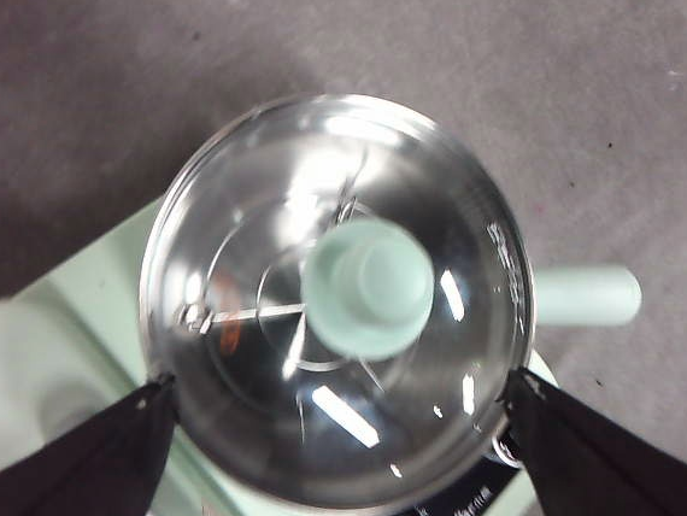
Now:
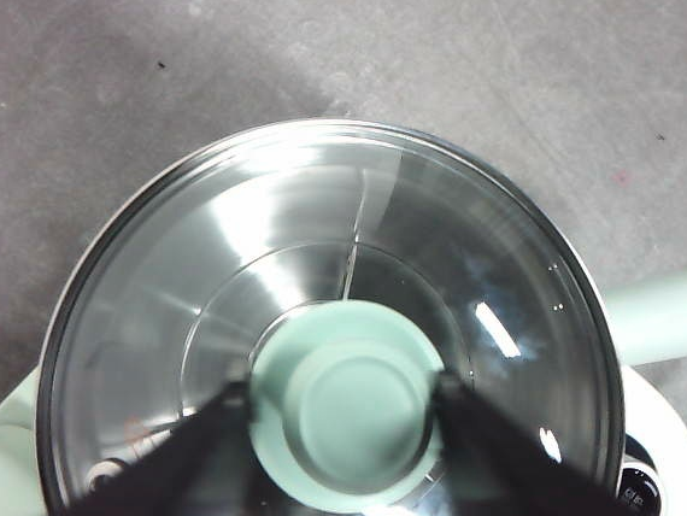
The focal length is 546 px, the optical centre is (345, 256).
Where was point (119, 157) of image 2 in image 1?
[148, 104]
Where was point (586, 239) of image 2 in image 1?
hidden
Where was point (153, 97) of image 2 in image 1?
[185, 61]
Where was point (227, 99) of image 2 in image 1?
[247, 78]
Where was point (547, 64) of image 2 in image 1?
[499, 110]
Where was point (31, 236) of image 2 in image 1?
[58, 154]
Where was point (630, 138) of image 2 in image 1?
[550, 179]
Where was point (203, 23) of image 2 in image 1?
[237, 11]
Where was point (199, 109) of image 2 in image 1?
[223, 80]
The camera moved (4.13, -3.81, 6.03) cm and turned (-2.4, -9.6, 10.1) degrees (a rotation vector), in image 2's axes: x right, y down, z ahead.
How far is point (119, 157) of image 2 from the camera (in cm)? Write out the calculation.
Match in image 1: (148, 104)
Lens distortion: small
Without the rotation = (148, 104) rotated by (2.4, 9.6, -10.1) degrees = (220, 115)
Parallax in x = 220 - 119 = 101 px
Pixels from centre = 220 - 345 = -125 px
Depth = (focal length * move right - pixels from centre * move ahead) / parallax = (546 * 4.13 - (-125) * 6.03) / 101 = (2254.98 - (-753.75)) / 101 = 3008.73 / 101 = 29.8 cm
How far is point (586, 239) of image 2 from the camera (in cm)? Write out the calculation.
Match in image 1: hidden, so can't triangulate
Depth by eye ~ 31.5 cm
